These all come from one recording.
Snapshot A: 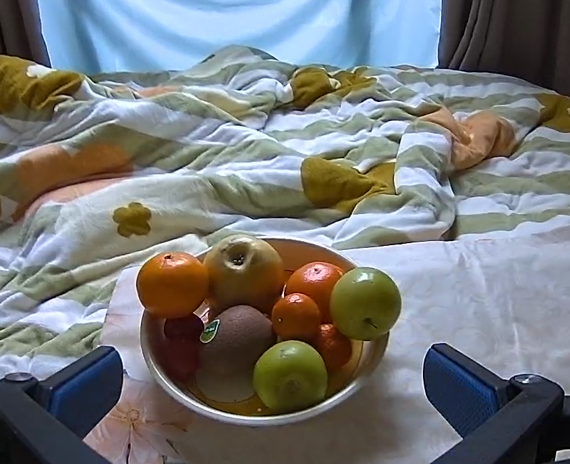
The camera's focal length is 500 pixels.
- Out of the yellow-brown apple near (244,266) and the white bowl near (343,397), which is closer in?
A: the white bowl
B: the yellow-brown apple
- A
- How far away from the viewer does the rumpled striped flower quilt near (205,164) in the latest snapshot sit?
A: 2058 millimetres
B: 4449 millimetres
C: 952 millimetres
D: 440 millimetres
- C
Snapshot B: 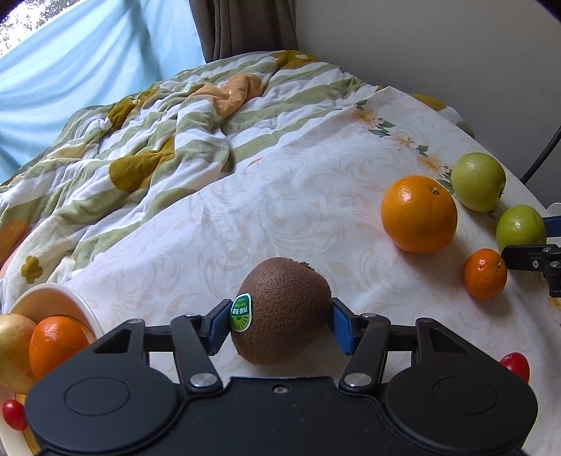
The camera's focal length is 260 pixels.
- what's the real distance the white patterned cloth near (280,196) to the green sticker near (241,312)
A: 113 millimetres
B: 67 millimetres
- A
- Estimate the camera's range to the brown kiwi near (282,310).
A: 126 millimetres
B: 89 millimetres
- A
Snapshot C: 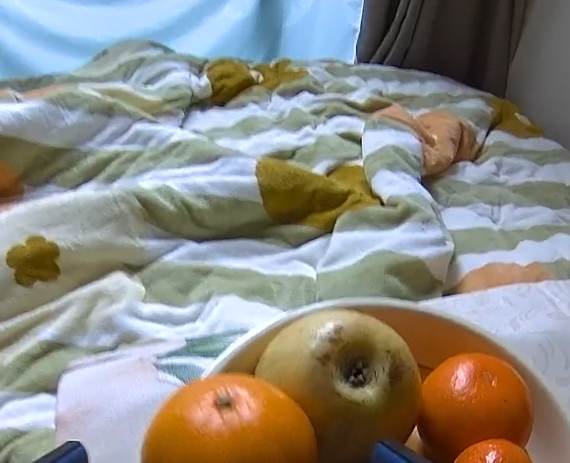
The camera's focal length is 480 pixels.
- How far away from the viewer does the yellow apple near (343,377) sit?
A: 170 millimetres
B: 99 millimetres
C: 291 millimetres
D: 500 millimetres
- A
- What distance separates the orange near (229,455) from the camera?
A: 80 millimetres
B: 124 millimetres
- B
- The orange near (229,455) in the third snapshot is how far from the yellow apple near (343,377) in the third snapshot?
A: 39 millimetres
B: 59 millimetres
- B
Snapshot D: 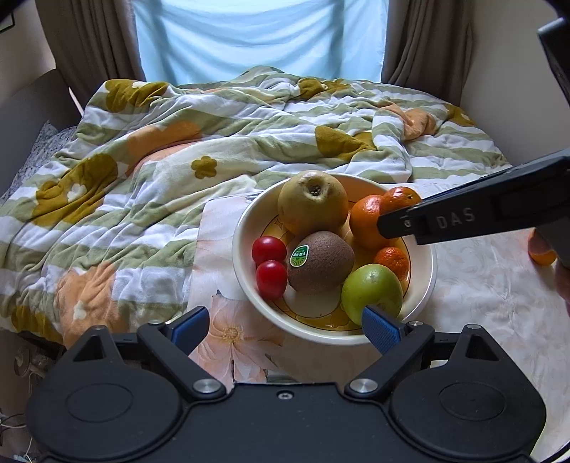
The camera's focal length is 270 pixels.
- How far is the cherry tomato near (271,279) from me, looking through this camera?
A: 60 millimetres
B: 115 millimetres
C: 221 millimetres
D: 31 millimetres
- C
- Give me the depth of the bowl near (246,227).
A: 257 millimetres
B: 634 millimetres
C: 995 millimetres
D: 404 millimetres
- A
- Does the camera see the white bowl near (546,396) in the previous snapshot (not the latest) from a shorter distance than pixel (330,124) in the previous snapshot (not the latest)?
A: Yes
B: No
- A
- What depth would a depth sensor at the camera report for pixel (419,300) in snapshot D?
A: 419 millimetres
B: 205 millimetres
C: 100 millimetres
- B
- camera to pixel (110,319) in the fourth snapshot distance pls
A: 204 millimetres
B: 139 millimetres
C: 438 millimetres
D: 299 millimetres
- C
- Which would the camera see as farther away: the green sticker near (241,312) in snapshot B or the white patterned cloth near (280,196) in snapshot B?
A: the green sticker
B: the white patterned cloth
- B
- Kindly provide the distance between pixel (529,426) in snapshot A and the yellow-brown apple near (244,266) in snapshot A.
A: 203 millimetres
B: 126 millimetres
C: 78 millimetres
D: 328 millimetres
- D
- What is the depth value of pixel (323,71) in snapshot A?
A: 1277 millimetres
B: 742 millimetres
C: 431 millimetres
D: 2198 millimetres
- A
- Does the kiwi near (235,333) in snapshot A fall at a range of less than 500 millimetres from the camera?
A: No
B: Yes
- B
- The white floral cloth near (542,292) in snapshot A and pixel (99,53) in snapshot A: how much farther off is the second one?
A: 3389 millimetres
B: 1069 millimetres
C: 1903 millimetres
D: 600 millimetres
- B
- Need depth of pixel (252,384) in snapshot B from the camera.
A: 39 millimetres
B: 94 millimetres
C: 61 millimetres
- C
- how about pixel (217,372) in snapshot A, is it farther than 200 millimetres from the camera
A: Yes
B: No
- A
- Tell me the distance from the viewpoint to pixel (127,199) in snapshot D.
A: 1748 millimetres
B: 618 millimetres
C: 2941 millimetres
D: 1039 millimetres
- B
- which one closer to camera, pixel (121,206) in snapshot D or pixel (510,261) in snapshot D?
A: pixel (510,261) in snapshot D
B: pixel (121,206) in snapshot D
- A
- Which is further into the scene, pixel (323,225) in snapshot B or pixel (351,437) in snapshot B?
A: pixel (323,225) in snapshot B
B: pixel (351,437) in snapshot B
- A
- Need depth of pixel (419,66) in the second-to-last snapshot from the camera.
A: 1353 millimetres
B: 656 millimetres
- A
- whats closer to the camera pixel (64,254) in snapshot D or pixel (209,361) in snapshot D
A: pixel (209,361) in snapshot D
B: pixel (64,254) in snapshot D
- A
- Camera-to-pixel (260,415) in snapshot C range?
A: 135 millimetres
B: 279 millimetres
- A
